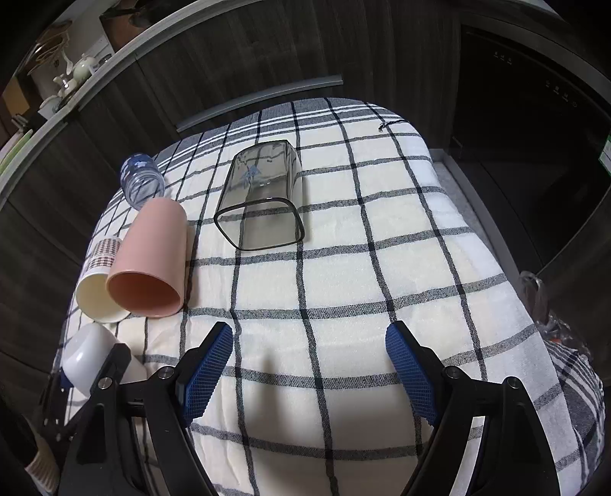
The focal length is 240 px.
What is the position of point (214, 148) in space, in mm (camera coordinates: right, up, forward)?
(-158, 190, 335)

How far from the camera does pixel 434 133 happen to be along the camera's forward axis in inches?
28.38

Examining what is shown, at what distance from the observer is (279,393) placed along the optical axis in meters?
0.145

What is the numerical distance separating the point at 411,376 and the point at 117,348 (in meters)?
0.193

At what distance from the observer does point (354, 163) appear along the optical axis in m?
0.244

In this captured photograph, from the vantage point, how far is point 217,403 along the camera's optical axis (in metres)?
0.146

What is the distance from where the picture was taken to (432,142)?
75.9cm

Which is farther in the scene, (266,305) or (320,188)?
(320,188)

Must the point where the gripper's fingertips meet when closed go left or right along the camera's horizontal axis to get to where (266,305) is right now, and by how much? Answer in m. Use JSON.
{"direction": "left", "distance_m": 0.035}

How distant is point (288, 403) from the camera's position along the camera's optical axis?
0.140m

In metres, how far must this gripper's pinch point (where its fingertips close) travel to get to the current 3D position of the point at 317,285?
0.055

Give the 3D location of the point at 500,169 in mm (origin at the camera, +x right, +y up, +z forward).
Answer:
(564, 275, 477)

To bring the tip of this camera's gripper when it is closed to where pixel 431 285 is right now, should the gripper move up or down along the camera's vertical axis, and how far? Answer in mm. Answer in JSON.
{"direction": "up", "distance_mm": 19}

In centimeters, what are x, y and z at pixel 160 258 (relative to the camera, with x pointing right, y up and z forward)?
(-11.9, 0.4, 16.1)

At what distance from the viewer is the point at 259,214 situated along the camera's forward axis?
181 millimetres

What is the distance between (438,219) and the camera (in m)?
0.186

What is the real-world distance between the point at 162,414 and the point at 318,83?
0.811m

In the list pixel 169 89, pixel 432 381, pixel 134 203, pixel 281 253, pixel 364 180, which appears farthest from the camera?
pixel 169 89

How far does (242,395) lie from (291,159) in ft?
0.646

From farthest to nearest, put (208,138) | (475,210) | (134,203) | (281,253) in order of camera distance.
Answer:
1. (475,210)
2. (208,138)
3. (134,203)
4. (281,253)

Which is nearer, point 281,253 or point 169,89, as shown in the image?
point 281,253

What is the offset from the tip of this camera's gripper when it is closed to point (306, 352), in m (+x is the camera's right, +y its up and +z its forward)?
(-0.003, -0.026, 0.027)

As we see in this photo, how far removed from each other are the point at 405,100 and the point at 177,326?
2.889ft

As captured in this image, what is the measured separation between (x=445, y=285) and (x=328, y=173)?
16.6 centimetres

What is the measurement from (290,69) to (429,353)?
777mm

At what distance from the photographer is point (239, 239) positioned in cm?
19.8

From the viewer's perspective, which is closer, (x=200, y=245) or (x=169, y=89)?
(x=200, y=245)
